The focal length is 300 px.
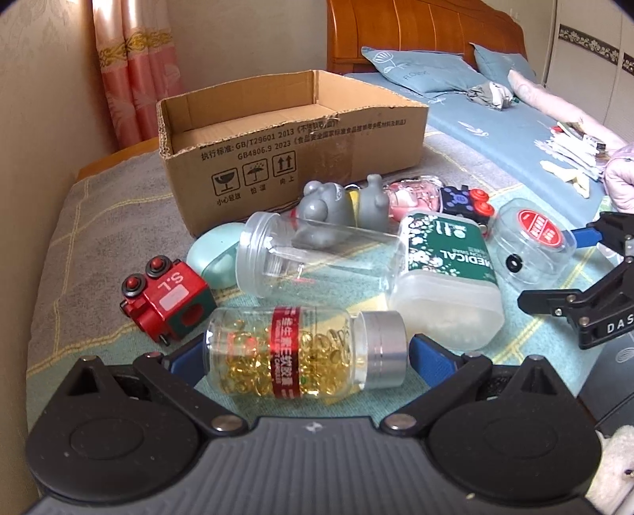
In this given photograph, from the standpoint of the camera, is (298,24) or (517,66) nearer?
(298,24)

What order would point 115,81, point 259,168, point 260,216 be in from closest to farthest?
point 260,216, point 259,168, point 115,81

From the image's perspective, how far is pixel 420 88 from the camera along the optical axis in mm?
969

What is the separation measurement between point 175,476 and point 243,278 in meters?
0.129

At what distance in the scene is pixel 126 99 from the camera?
0.506 m

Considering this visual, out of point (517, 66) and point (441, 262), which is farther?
point (517, 66)

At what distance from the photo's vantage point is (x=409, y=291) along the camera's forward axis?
14.6 cm

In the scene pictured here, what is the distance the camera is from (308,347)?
12.2 cm

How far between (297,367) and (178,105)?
39.3 cm

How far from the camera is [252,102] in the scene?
15.52 inches

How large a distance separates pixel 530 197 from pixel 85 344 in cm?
47.6

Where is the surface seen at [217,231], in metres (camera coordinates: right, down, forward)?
(-0.071, -0.025, 0.206)

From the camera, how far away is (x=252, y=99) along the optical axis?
392 mm

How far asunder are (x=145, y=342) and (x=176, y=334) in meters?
0.026

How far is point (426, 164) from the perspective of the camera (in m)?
0.320

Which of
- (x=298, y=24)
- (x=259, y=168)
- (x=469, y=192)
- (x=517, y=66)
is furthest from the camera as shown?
(x=517, y=66)

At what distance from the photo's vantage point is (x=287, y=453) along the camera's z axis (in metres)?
0.051

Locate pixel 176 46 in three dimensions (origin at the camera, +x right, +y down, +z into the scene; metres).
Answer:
(-0.605, -0.959, 0.914)

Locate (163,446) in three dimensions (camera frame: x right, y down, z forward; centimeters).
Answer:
(-3.2, 3.8, 4.7)

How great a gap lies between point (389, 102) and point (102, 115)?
2.220 feet

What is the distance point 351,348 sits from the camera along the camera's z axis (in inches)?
4.89

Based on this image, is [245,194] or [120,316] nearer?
[120,316]

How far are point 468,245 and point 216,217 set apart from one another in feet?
0.606
